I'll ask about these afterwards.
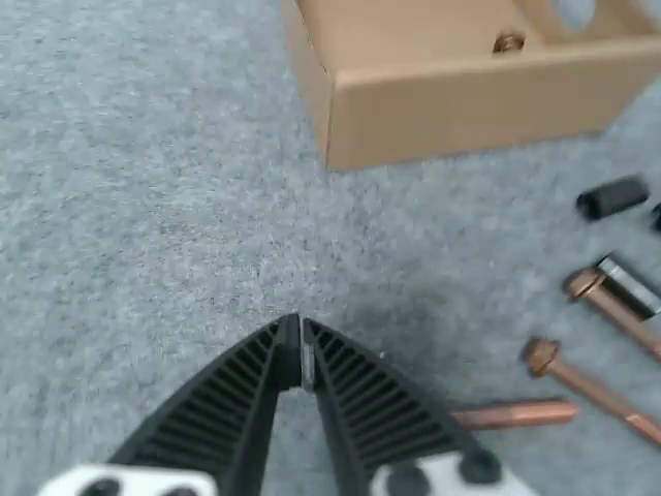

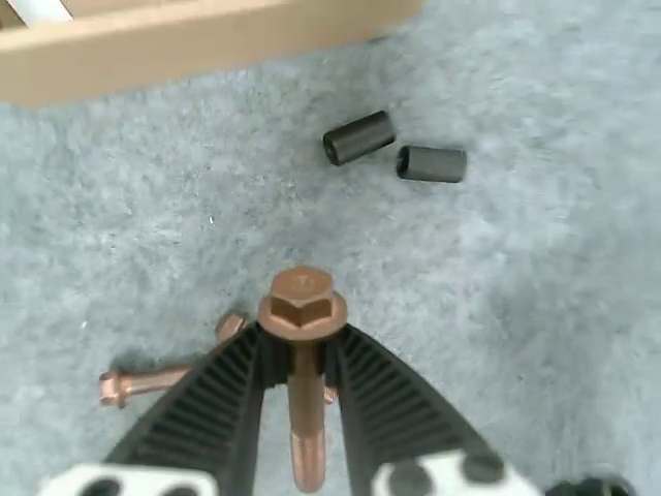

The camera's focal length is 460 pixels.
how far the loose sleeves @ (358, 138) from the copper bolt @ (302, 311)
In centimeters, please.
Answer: About 14.9 centimetres.
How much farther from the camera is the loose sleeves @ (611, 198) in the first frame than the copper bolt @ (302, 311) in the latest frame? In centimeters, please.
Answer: 14.6 centimetres.
